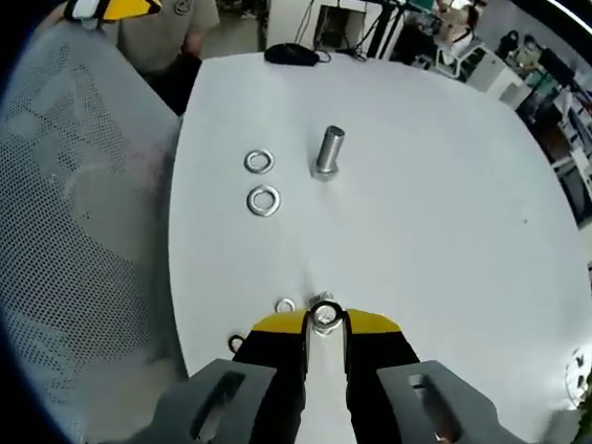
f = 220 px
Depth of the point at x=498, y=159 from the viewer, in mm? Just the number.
335
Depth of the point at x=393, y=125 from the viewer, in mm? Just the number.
315
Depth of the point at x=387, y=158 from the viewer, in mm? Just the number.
282
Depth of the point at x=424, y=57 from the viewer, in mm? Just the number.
1500
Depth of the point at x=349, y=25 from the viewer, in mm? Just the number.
1530
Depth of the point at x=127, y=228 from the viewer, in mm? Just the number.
193
